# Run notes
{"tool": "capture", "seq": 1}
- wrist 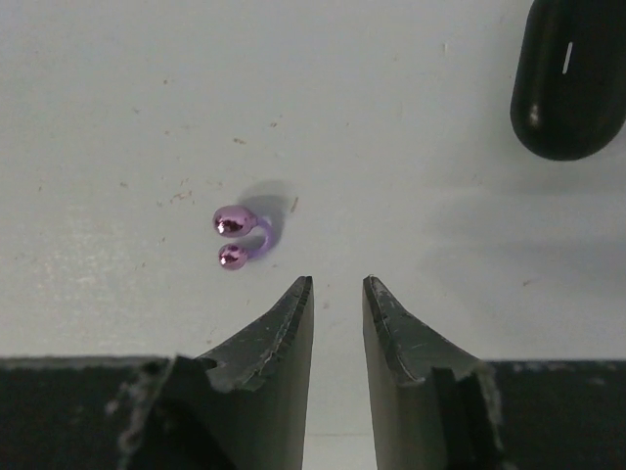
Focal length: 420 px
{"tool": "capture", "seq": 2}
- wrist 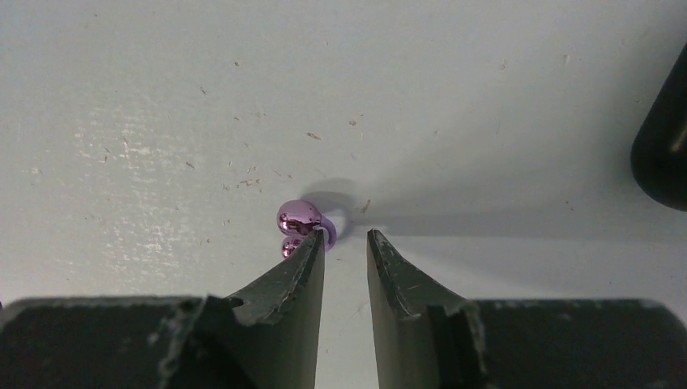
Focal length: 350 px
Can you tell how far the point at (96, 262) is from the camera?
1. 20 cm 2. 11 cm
1.
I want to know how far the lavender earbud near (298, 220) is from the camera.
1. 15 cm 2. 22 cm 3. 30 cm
1.
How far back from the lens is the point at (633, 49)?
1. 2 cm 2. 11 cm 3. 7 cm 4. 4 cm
2.
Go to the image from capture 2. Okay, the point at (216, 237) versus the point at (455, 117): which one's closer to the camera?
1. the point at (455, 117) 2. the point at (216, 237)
1.
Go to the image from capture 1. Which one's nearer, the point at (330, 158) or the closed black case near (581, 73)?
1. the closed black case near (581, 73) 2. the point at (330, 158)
1.
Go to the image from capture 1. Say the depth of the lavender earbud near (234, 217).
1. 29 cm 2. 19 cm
2.
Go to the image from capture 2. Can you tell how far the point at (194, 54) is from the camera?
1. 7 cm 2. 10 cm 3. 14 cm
3.
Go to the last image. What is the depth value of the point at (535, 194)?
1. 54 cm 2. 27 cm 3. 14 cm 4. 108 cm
3.
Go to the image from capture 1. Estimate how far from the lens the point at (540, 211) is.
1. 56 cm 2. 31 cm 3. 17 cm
3.
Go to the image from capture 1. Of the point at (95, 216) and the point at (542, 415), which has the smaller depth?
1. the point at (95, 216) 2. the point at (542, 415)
2.
